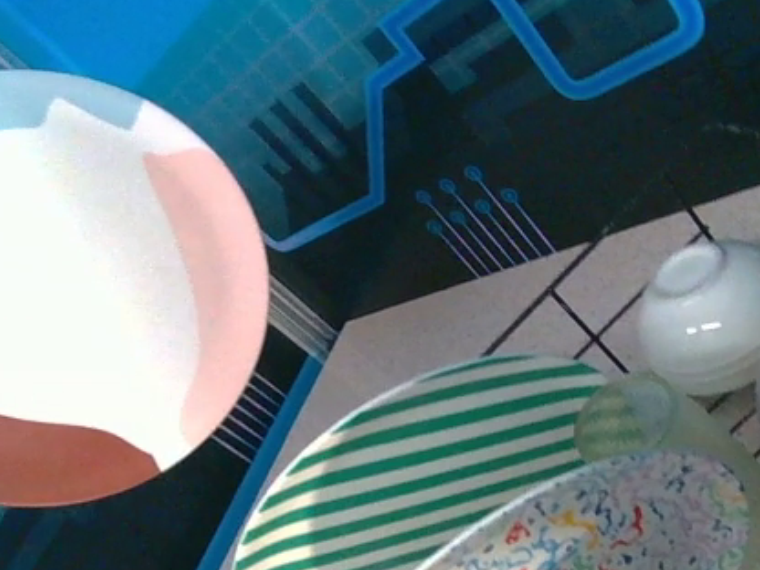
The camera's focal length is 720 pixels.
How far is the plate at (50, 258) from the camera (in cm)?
42.3
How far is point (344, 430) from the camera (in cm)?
32.2
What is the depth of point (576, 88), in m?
0.604
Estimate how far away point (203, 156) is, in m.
0.441
